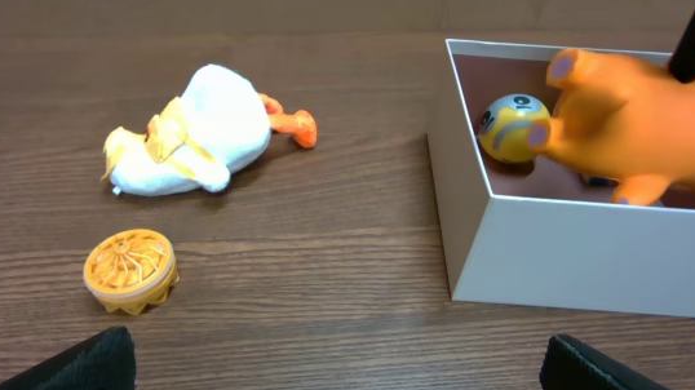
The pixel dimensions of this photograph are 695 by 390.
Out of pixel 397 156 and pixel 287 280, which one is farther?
pixel 397 156

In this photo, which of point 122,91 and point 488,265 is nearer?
point 488,265

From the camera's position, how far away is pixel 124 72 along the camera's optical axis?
47.6 cm

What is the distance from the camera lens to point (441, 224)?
31.4cm

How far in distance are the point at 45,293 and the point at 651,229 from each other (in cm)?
35.1

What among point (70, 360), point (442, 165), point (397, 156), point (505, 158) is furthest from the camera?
point (397, 156)

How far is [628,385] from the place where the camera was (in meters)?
0.069

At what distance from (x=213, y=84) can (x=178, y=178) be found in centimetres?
7.5

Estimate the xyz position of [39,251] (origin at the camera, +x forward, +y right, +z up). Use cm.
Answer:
(28.3, -21.2, -3.9)

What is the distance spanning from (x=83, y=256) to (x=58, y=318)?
0.048 m

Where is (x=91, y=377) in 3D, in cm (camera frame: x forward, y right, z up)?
(7.8, -4.9, -3.5)

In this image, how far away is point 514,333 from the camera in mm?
254

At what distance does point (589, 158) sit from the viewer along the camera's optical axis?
25.6 centimetres

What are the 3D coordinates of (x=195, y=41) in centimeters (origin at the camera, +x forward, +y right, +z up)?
(54.5, -19.8, 20.0)

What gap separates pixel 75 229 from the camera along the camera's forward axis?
0.299m

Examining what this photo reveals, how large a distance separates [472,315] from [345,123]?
8.94 inches

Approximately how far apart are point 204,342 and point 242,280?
1.83 inches

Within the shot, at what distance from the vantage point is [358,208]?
0.328 meters

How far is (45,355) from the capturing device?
0.754ft

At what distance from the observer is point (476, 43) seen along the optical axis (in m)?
0.331

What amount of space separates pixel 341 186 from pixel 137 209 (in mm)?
159

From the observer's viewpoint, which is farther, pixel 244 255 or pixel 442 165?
pixel 442 165

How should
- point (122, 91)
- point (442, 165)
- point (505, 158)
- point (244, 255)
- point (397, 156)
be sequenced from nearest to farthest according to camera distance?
point (244, 255)
point (442, 165)
point (505, 158)
point (397, 156)
point (122, 91)
